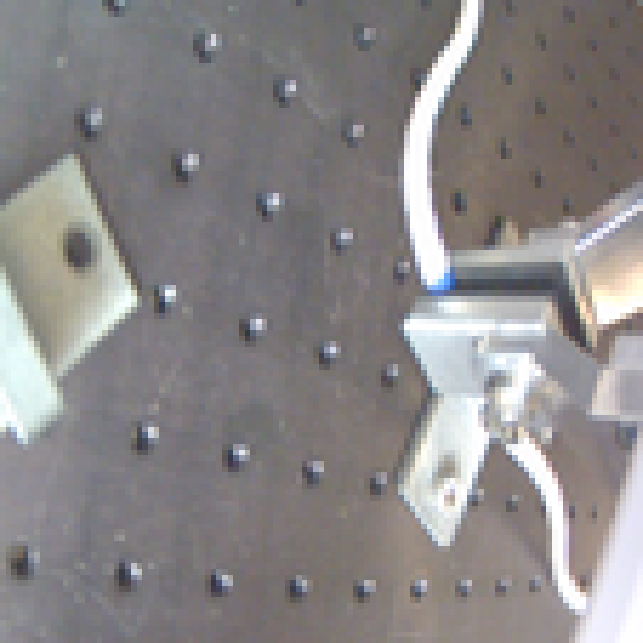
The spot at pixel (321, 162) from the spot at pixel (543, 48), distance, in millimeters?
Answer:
The distance of the spot at pixel (321, 162) from the spot at pixel (543, 48) is about 137 mm.
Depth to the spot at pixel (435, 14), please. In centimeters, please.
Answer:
The range from the camera to the spot at pixel (435, 14) is 20 cm.
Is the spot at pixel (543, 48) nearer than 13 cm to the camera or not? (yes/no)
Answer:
no
